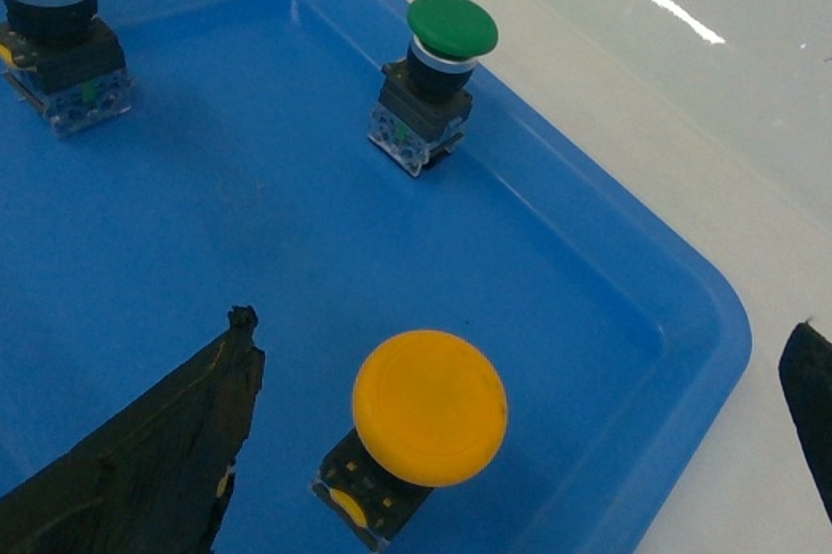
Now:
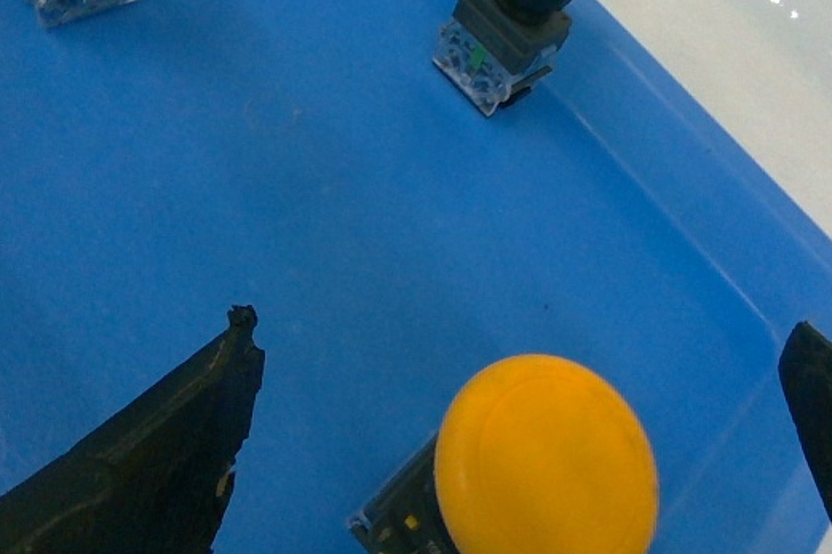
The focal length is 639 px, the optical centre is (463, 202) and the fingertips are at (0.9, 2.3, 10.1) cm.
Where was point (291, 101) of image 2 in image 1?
[256, 177]
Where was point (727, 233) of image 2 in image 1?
[614, 254]
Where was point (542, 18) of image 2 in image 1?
[445, 97]
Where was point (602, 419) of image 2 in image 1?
[467, 367]
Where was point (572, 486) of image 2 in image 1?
[444, 408]
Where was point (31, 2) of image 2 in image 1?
[48, 119]
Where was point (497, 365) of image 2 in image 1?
[394, 338]
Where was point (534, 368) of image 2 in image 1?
[419, 337]
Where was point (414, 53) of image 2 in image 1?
[353, 131]
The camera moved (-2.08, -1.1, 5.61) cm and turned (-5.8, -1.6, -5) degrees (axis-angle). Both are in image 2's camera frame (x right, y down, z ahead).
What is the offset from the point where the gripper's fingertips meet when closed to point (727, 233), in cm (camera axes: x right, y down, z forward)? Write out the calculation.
Same point in image 1: (614, 254)
Lens distortion: small
With the camera's turn undone = (614, 254) rotated by (5.8, 1.6, 5) degrees = (630, 203)
Disparity in x = 630 − 727 = -97 px
Pixels from centre = 630 − 463 = 167 px
Depth = (focal length × move right − pixels from centre × move ahead) / disparity = (639 × (-2.08) − 167 × 5.61) / (-97) = (-1329.12 − 936.87) / (-97) = -2265.99 / (-97) = 23.4 cm
Right of the camera = (x − centre x) × depth / focal length = (727 − 463) × 23.4 / 639 = 9.7 cm
Down from the camera = (y − centre y) × depth / focal length = (233 − 202) × 23.4 / 639 = 1.1 cm
From the fingertips = (right, down, depth) − fingertips = (9.7, 1.1, 23.4) − (0.9, 2.3, 10.1) = (8.8, -1.2, 13.3) cm
Would the fingertips close on that exact spot? no
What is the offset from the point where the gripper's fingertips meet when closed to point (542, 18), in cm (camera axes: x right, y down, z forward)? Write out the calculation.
Same point in image 1: (445, 97)
Lens distortion: small
With the camera's turn undone = (445, 97) rotated by (5.8, 1.6, 5) degrees = (475, 29)
Disparity in x = 475 − 542 = -67 px
Pixels from centre = 475 − 463 = 12 px
Depth = (focal length × move right − pixels from centre × move ahead) / disparity = (639 × (-2.08) − 12 × 5.61) / (-67) = (-1329.12 − 67.32) / (-67) = -1396.44 / (-67) = 20.8 cm
Right of the camera = (x − centre x) × depth / focal length = (542 − 463) × 20.8 / 639 = 2.6 cm
Down from the camera = (y − centre y) × depth / focal length = (18 − 202) × 20.8 / 639 = -6.0 cm
From the fingertips = (right, down, depth) − fingertips = (2.6, -6.0, 20.8) − (0.9, 2.3, 10.1) = (1.7, -8.3, 10.7) cm
Would the fingertips close on that exact spot? no
